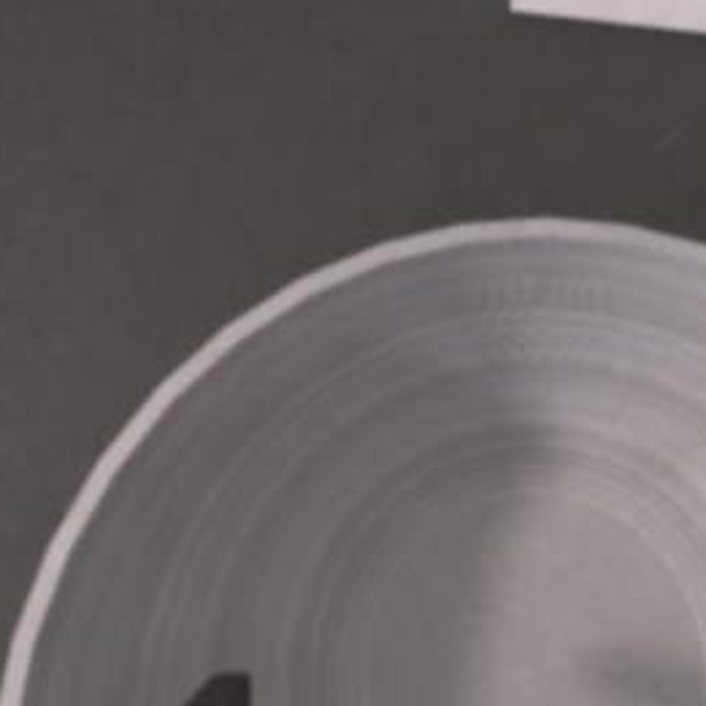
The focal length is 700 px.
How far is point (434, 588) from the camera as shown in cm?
14.2

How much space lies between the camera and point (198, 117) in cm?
17.5

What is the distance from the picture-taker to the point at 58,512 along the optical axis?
16.6cm

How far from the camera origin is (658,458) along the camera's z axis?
132mm

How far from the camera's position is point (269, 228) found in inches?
6.57

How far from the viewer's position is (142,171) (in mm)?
176

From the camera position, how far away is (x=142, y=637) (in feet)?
0.418
